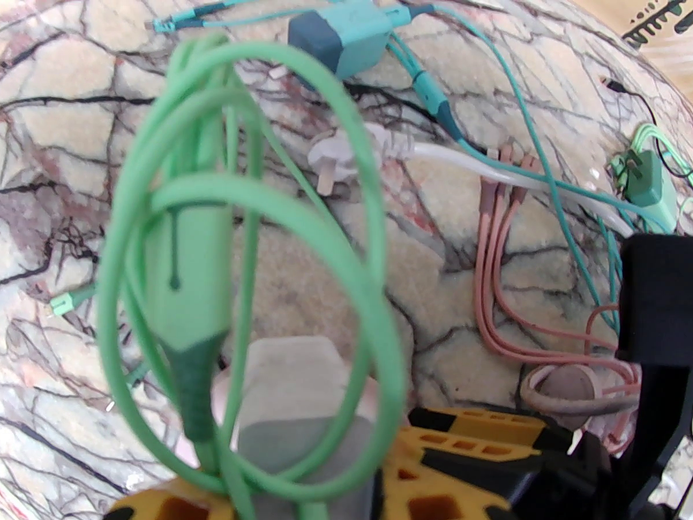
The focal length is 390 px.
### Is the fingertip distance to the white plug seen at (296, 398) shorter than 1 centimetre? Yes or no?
no

